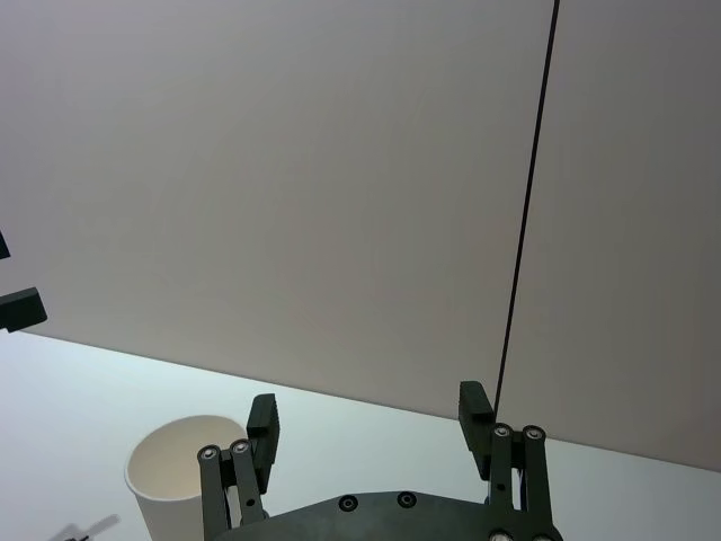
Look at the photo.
more distant of the cup located at (170, 475) / the spot at (314, 287) ... spot at (314, 287)
proximity winner the spot at (82, 99) vs the spot at (469, 156) ... spot at (469, 156)
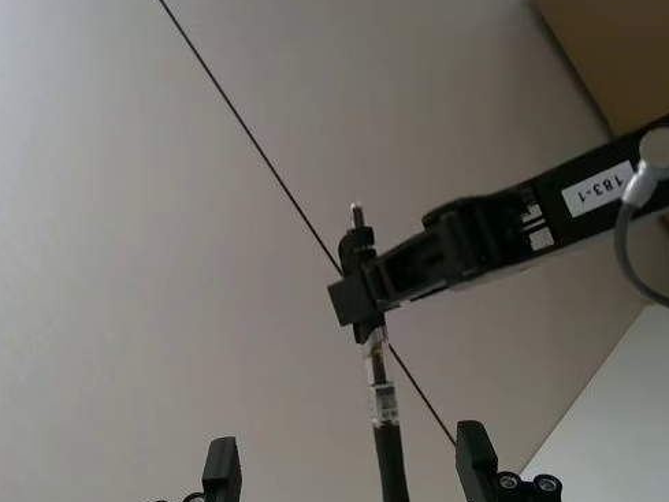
more distant of the small white label located at (599, 192) / the spot at (549, 400) ... spot at (549, 400)
proximity winner the spot at (159, 385) vs the spot at (661, 318) ... spot at (159, 385)
